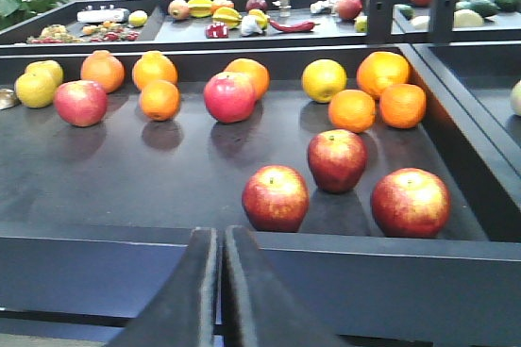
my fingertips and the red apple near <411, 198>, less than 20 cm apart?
No
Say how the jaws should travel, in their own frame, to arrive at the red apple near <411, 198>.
Right 20.0 cm, down 14.7 cm, forward 31.8 cm
